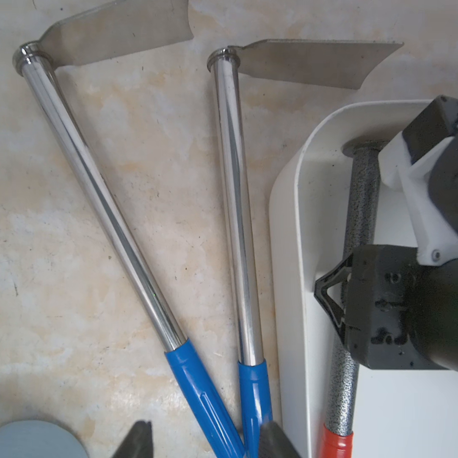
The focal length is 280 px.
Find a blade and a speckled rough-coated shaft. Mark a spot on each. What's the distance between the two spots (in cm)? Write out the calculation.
Blade: pixel (313, 62), depth ≈ 23.0 cm
Speckled rough-coated shaft: pixel (364, 189), depth ≈ 21.8 cm
Offset across the image ≈ 10.5 cm
Depth offset = 23.0 - 21.8 = 1.2 cm
Straight-line distance = √(offset across the image² + depth offset²) = √(10.5² + 1.2²) = 10.6 cm
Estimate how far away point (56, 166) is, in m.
0.24
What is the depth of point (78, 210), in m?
0.24
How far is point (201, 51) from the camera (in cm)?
24.4
